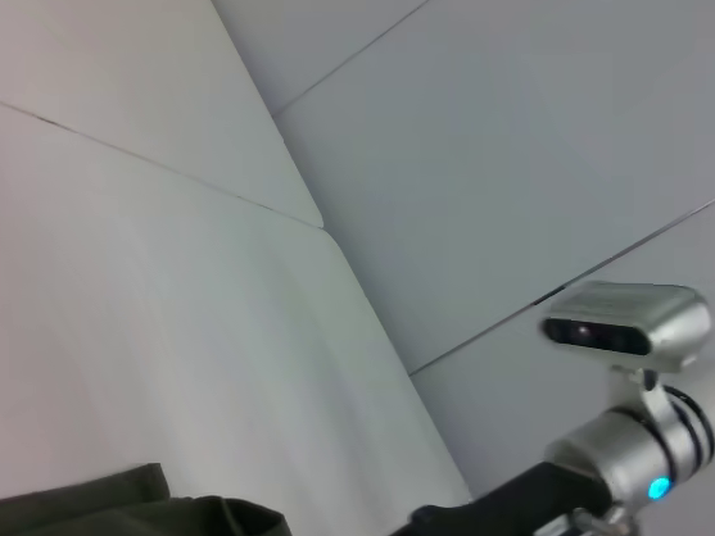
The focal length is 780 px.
1. Compute the depth of pixel (564,75) in camera coordinates. Report lengths in cm. No need to be exact.
89 cm
2. Compute the depth of pixel (226,104) in camera coordinates. Report lengths in cm. No need to be exact.
88 cm
3. Compute the depth of pixel (551,14) in camera coordinates. Report lengths in cm. No need to be exact.
90 cm
4. Compute the depth of pixel (4,100) in camera coordinates. Report lengths in cm. No need to be exact.
49 cm
5. Compute the depth of pixel (534,169) in camera coordinates. Report lengths in cm. No need to be exact.
89 cm
